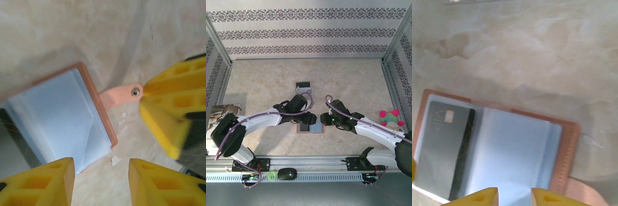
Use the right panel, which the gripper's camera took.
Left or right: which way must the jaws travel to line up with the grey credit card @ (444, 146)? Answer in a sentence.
For alignment with the grey credit card @ (444, 146), the direction of travel is left.
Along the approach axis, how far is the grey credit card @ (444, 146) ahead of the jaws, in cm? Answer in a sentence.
The approach depth from the fingertips to the grey credit card @ (444, 146) is about 9.8 cm.
